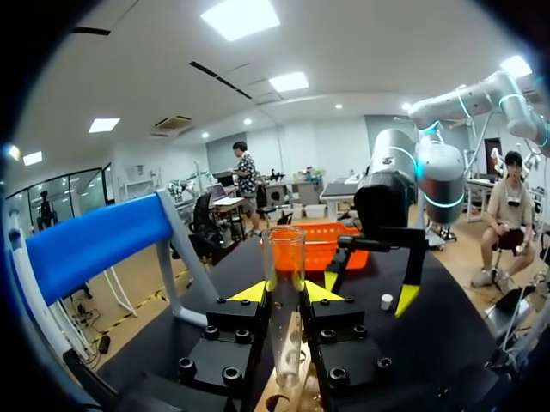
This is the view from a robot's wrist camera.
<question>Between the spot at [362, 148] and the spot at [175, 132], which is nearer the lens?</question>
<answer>the spot at [175, 132]</answer>
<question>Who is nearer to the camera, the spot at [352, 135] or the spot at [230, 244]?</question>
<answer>the spot at [230, 244]</answer>
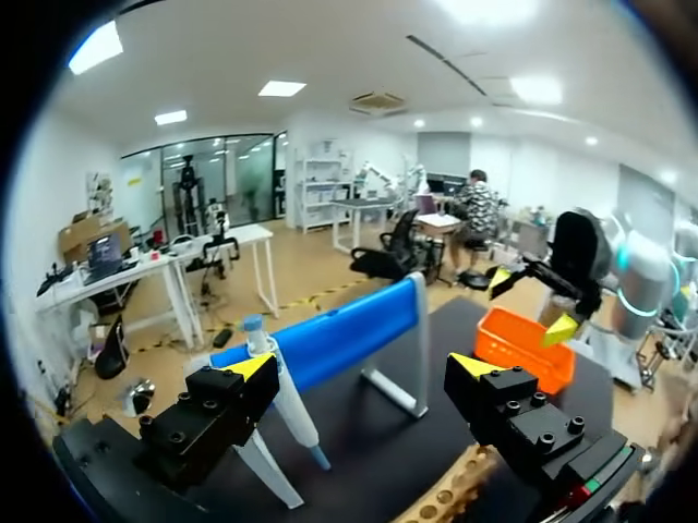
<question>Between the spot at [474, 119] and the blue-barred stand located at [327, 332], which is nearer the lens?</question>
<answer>the blue-barred stand located at [327, 332]</answer>
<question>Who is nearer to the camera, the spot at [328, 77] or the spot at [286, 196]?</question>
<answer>the spot at [328, 77]</answer>
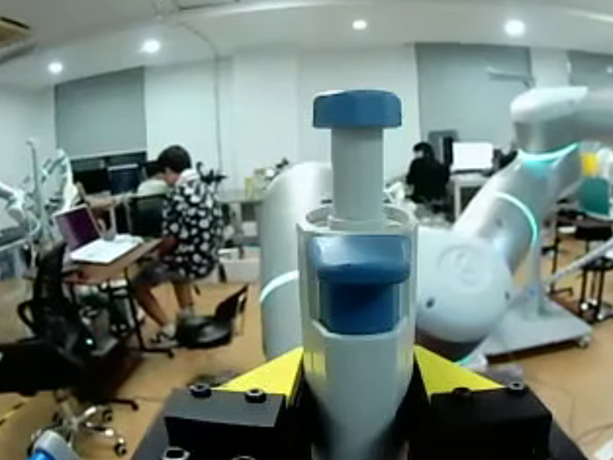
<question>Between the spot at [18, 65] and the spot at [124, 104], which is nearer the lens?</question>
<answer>the spot at [18, 65]</answer>
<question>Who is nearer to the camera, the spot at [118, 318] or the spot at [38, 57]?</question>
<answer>the spot at [118, 318]</answer>
